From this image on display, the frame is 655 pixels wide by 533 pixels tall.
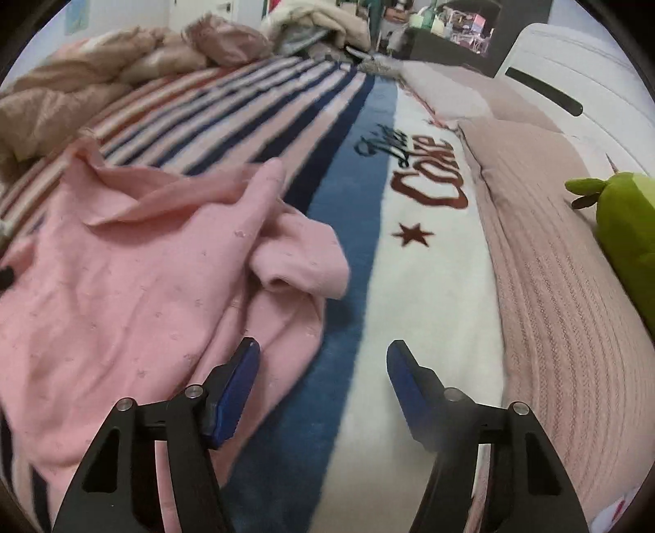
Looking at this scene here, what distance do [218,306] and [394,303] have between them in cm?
11.9

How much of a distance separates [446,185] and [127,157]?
444mm

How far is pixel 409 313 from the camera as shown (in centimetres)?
17.4

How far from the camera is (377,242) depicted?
0.687 ft

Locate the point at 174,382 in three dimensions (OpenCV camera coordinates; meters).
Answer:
(-0.075, 0.053, 0.106)

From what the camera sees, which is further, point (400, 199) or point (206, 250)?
point (400, 199)

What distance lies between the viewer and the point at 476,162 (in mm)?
312

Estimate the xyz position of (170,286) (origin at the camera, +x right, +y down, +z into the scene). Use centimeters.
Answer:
(-8.9, 0.4, 13.0)

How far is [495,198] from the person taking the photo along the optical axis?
24.3 cm

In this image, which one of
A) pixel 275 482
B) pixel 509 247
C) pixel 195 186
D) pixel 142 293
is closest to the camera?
pixel 275 482

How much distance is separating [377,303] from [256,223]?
0.323 feet

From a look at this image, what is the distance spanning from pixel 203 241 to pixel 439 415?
0.478 ft

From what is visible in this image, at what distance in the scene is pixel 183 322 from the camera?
0.121 metres

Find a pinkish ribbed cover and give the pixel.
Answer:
(552, 287)

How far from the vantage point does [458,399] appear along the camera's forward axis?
68 millimetres

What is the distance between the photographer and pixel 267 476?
10.7cm

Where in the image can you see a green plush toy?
(622,229)

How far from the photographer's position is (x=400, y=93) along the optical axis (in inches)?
21.12

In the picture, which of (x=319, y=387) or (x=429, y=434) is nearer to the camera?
(x=429, y=434)
